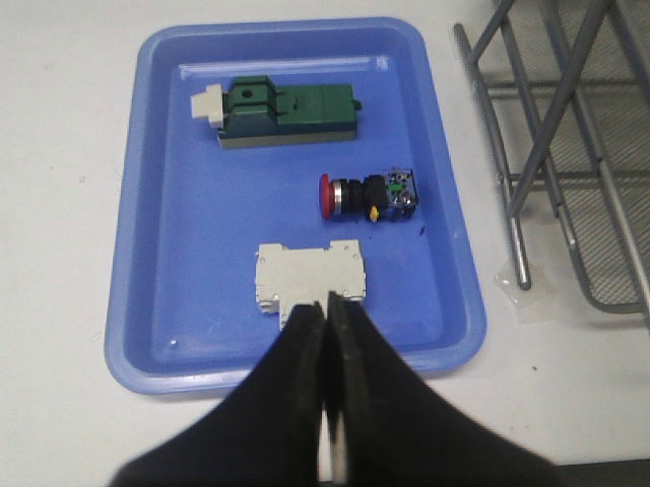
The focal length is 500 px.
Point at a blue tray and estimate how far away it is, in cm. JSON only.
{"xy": [188, 329], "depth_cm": 37.4}
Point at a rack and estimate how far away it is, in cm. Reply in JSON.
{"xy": [576, 56], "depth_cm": 29.1}
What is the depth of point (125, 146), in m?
0.416
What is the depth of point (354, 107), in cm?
43.9
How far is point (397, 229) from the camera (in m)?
0.413
